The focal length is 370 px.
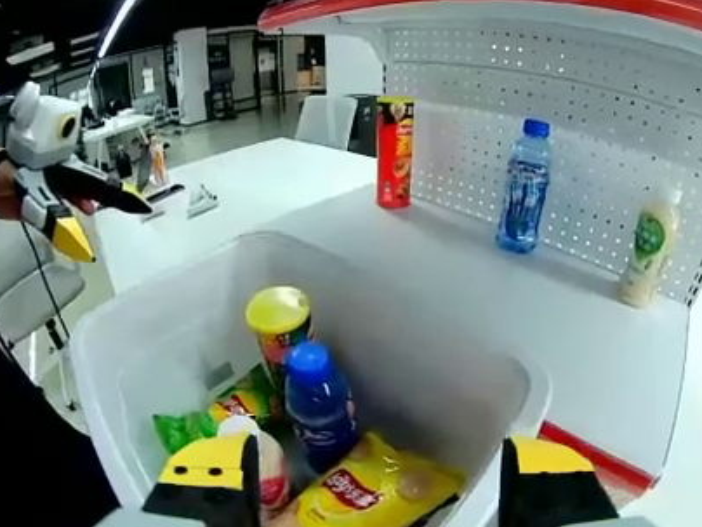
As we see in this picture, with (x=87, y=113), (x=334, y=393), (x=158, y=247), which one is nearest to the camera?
(x=334, y=393)

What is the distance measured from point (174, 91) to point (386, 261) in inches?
288.14

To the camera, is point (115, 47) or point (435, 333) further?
point (115, 47)

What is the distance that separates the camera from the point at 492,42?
505 millimetres

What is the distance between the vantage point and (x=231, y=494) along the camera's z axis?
0.071m

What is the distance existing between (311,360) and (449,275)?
257 mm

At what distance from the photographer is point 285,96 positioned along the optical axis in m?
6.612

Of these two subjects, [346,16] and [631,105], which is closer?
[631,105]

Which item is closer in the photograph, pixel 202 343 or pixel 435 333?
pixel 435 333

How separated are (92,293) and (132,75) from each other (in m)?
5.482

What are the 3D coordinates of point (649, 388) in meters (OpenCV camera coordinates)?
(0.321, 0.139, 0.284)

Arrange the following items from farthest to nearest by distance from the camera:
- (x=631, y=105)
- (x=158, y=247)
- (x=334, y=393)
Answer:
1. (x=158, y=247)
2. (x=631, y=105)
3. (x=334, y=393)

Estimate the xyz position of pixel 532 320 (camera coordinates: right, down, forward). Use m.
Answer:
(0.220, 0.071, 0.404)

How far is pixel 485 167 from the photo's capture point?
24.31 inches

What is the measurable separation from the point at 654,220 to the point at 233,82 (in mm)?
7480

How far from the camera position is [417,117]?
27.15 inches

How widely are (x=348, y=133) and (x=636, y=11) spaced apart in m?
1.766

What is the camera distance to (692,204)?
1.152 feet

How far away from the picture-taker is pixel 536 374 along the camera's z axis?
0.821 ft

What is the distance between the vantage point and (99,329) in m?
0.340

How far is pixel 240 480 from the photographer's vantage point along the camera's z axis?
0.250 ft

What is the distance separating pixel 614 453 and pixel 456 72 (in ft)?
2.080

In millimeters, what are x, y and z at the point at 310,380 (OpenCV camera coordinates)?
(-37, 103, 313)
